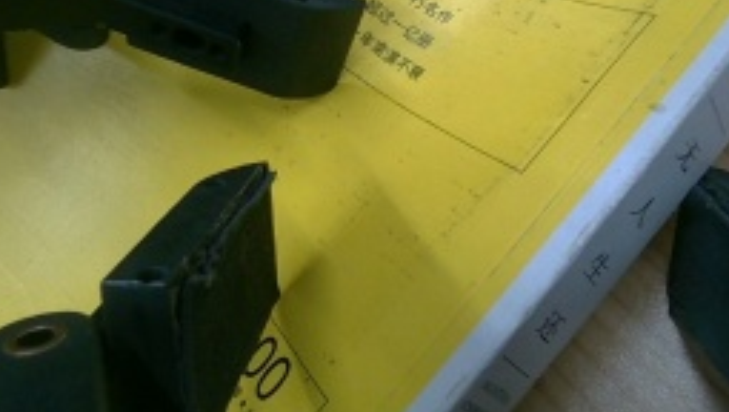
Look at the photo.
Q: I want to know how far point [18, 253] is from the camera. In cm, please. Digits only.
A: 15.5
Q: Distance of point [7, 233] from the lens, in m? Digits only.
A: 0.157
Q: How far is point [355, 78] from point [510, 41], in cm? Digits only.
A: 3.3
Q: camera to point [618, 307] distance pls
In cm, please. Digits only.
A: 10.6
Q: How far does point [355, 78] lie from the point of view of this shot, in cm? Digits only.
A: 12.9
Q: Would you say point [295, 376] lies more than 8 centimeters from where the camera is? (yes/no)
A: Yes.
